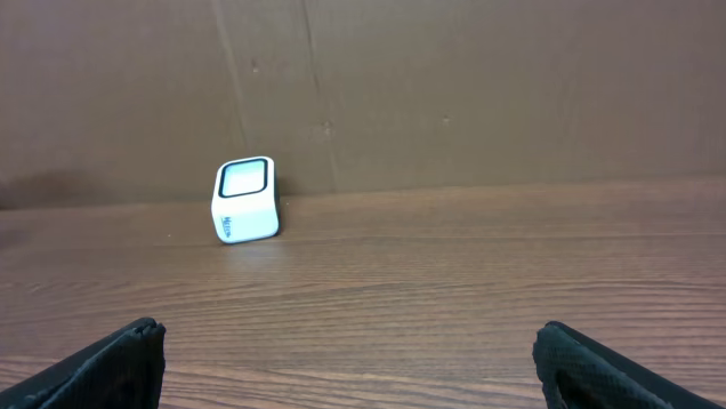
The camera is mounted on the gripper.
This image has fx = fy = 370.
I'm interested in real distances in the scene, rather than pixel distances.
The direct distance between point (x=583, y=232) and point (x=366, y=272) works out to 27.0 cm.
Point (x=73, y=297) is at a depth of 46.0 cm.
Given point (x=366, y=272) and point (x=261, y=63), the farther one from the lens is point (x=261, y=63).
